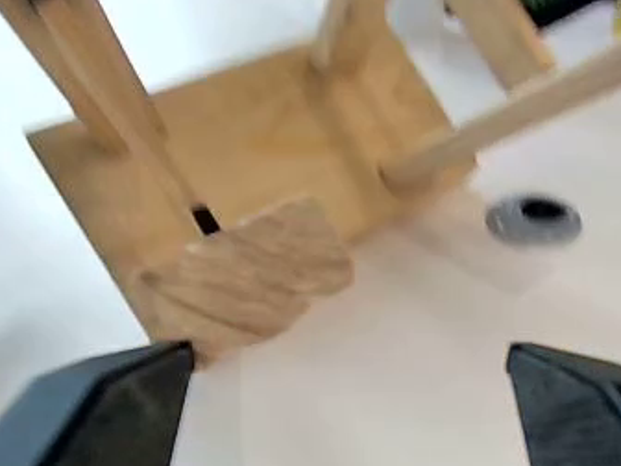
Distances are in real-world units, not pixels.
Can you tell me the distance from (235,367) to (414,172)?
14.8cm

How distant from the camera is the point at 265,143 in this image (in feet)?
1.062

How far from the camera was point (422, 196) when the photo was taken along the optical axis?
0.352m

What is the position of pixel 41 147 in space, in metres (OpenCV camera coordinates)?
(-0.126, -0.039, 0.283)

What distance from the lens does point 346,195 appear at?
0.332 m

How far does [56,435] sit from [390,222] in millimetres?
294

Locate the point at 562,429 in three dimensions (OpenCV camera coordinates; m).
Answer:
(0.036, 0.028, 0.075)

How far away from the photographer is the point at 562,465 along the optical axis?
7.4cm

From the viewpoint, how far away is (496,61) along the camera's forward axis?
0.287 meters

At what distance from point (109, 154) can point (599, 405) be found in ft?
0.868

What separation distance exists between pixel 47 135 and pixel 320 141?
0.140 meters

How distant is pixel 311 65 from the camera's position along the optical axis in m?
0.347

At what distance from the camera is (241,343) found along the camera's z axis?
0.278 meters

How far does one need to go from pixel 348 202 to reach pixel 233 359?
0.380ft

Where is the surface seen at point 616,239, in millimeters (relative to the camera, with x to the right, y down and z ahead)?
(170, 4, 310)

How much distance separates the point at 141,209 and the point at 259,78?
0.340 feet

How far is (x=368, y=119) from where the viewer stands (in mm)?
350

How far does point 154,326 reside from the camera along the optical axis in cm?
26.7
